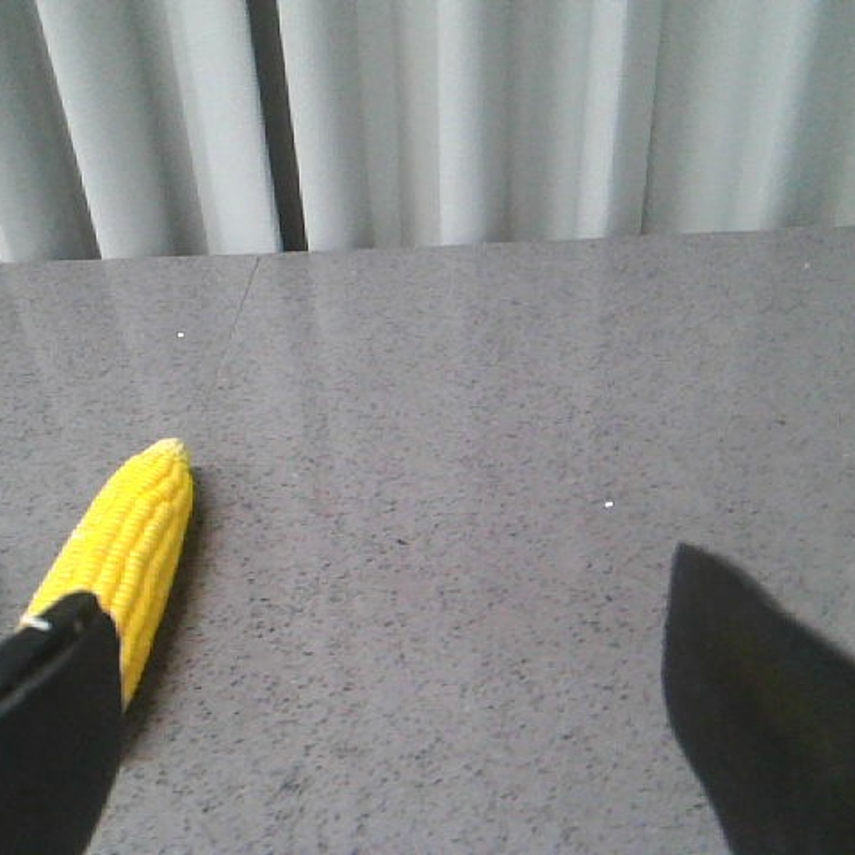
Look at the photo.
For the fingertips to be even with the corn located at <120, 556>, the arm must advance 22.5 centimeters.
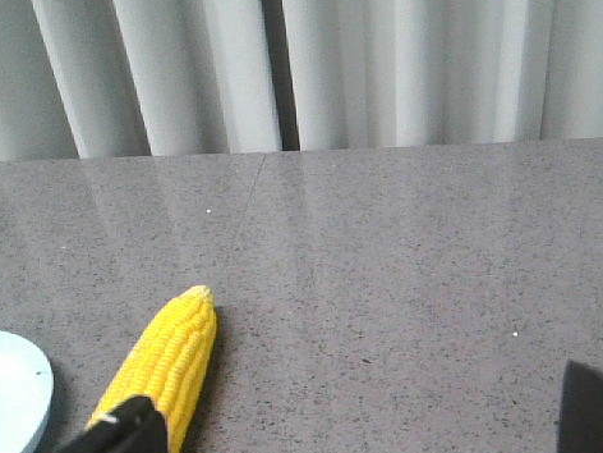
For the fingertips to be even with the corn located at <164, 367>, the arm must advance 22.6 centimeters.
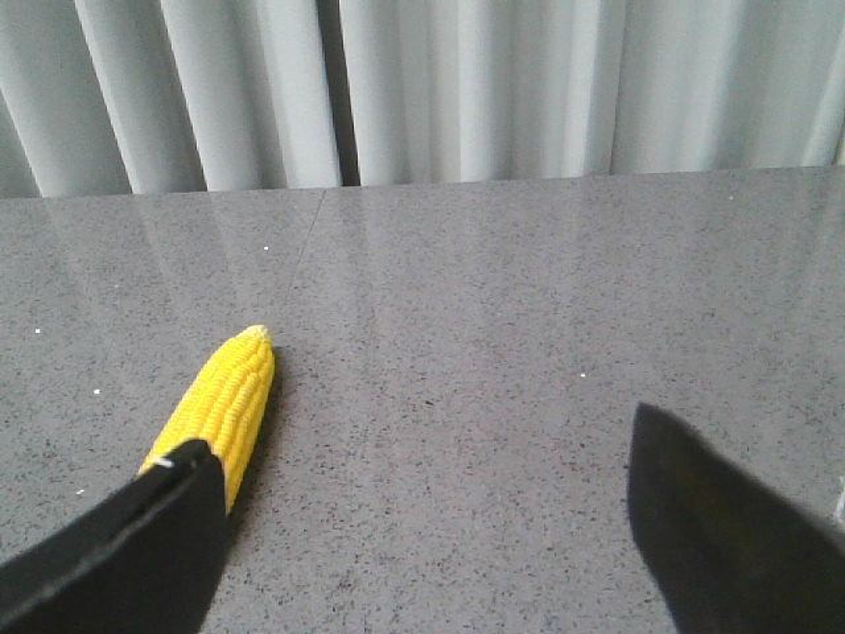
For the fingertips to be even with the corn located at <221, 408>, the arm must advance 22.6 centimeters.
